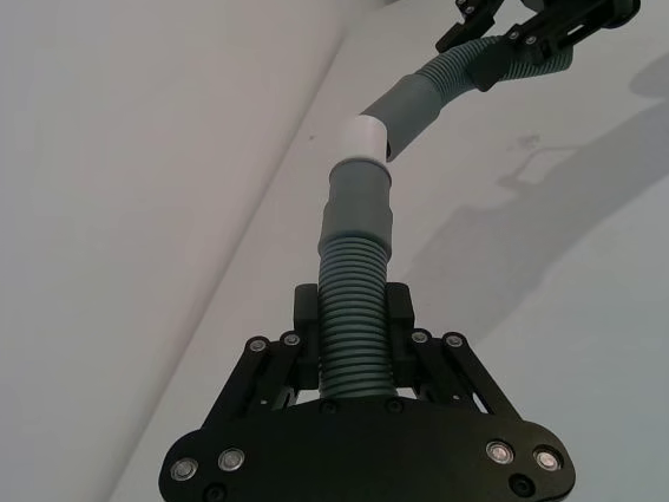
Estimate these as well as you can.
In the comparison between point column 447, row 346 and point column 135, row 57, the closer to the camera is point column 447, row 346.
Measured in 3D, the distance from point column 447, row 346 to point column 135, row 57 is 16 inches.
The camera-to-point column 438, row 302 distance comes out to 12 inches.
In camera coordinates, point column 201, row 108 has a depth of 19 inches.
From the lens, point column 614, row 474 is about 8 inches away.
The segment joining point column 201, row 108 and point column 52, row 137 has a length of 7 inches.
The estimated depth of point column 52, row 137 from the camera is 13 inches.
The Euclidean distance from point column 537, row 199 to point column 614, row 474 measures 8 inches.
